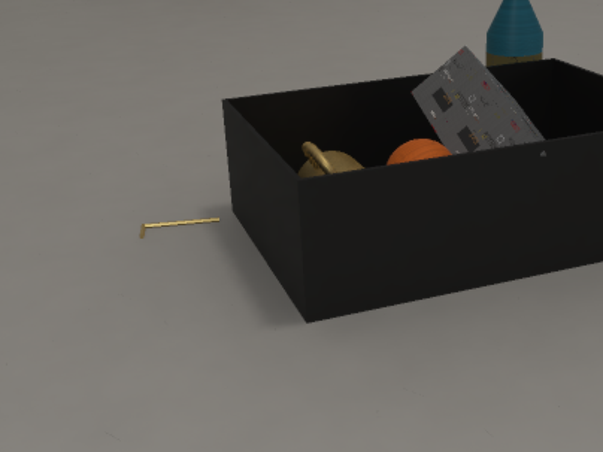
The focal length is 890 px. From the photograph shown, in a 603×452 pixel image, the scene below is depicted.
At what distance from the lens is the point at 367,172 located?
2.192 ft

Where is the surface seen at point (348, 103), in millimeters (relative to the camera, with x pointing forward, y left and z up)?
(921, -49, 128)

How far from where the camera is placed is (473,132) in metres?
0.767

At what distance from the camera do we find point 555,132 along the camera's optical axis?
0.993 m

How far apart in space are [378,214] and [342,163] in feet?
0.490

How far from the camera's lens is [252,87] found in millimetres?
1420

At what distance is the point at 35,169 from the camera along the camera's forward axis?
1095 mm

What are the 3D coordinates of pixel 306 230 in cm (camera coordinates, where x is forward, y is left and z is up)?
(67.1, -0.4, -0.3)

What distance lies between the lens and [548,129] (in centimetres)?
100.5

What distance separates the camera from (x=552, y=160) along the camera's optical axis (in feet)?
2.343

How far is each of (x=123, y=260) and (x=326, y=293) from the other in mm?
231

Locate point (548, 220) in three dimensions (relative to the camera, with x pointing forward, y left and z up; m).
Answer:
(0.734, -0.208, 0.005)

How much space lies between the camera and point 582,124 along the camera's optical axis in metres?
0.939

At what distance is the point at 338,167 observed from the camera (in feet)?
2.671
